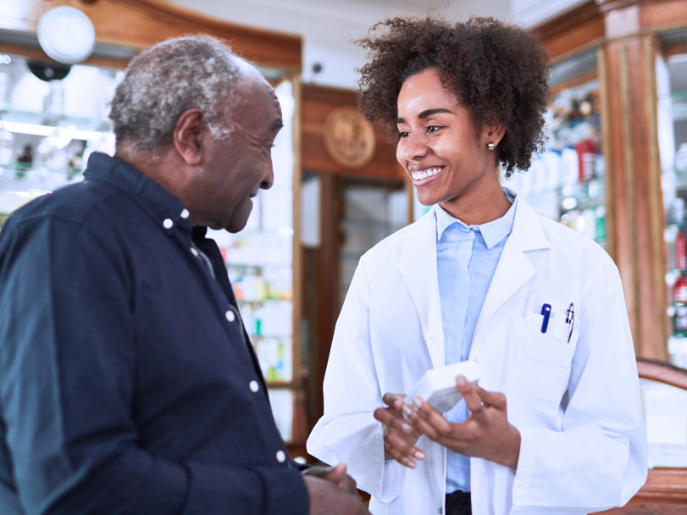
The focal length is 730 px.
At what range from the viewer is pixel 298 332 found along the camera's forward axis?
4.94 m

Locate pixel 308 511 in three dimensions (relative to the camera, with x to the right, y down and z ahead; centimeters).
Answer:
(-5, 35, 101)

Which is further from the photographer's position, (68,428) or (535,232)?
(535,232)

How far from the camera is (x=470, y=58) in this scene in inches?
68.4

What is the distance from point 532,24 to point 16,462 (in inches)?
215

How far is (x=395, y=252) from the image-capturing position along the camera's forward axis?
173 centimetres

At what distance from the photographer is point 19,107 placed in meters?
4.40

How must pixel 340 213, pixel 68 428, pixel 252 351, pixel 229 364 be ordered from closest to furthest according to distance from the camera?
1. pixel 68 428
2. pixel 229 364
3. pixel 252 351
4. pixel 340 213

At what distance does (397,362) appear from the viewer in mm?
1620

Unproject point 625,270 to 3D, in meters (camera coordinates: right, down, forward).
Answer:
(1.62, 0.08, 4.28)

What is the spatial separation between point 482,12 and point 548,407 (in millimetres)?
6054

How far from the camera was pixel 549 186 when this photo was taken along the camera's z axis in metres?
4.78

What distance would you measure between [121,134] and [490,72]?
0.97m

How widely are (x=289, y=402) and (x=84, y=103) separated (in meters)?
2.35

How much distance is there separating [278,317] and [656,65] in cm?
279

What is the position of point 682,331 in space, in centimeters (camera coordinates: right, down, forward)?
(191, 42, 421)

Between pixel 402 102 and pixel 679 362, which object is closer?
pixel 402 102

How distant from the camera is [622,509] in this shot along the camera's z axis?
84.2 inches

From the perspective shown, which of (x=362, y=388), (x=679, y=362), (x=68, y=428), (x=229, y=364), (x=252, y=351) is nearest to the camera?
(x=68, y=428)

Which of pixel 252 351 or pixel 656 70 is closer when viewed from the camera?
pixel 252 351

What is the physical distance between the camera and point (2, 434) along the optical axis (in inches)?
39.3

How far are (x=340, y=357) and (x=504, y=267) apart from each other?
408mm

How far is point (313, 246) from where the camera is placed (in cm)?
711
